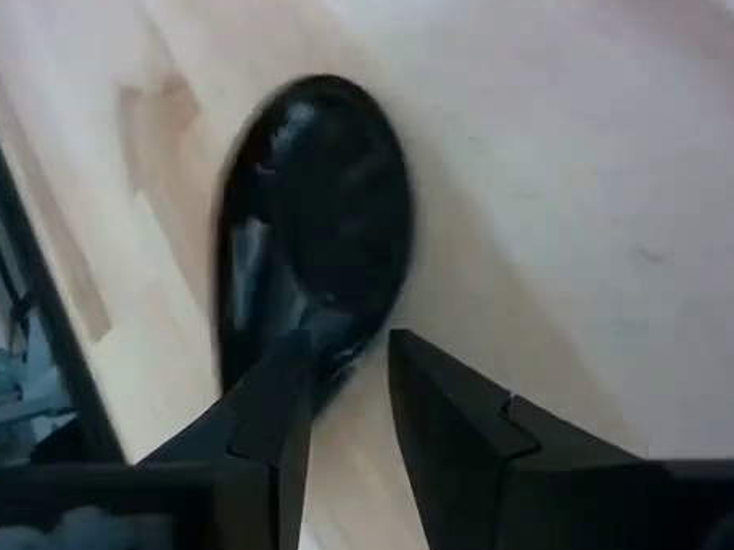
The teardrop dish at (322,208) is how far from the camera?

approximately 11.2 cm

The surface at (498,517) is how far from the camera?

approximately 6.6 cm

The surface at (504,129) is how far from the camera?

approximately 9.8 cm

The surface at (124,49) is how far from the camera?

approximately 15.2 cm

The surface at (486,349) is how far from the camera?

approximately 10.3 cm

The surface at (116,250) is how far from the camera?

approximately 16.2 cm

